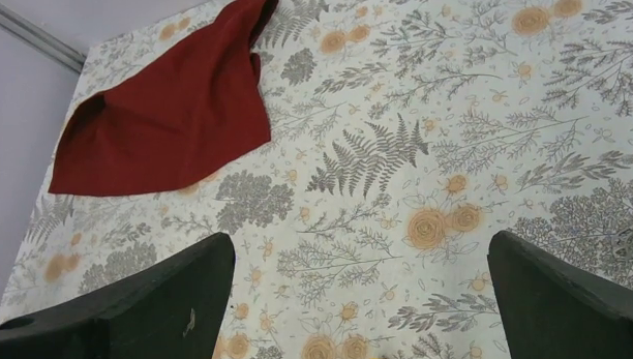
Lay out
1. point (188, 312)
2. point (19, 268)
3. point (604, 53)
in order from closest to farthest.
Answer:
point (188, 312)
point (604, 53)
point (19, 268)

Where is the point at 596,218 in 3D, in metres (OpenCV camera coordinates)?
(0.250, 0.035, 0.373)

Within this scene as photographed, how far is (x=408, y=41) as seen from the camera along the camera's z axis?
0.562 meters

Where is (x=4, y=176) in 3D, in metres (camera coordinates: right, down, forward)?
(-0.565, -0.005, 0.873)

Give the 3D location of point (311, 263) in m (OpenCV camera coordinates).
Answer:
(-0.004, 0.095, 0.508)

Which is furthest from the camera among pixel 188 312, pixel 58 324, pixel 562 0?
pixel 562 0

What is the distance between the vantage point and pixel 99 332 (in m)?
0.079

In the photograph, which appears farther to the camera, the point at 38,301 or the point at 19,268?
the point at 19,268

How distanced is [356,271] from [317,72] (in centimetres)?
28.8

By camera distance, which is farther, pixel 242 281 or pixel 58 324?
pixel 242 281

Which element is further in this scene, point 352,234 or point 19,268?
point 19,268

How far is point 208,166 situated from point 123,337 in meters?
0.583

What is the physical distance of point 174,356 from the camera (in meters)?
0.107

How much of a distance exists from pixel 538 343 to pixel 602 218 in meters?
0.333

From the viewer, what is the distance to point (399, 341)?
423 millimetres

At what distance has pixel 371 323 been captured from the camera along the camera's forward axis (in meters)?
0.444

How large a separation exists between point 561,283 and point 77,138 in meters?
0.874

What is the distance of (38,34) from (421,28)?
789 millimetres

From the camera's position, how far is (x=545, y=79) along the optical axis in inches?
17.64

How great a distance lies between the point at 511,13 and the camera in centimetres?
50.0

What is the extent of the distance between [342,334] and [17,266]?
25.06 inches

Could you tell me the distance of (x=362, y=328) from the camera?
17.60 inches

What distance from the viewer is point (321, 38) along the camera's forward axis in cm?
64.7
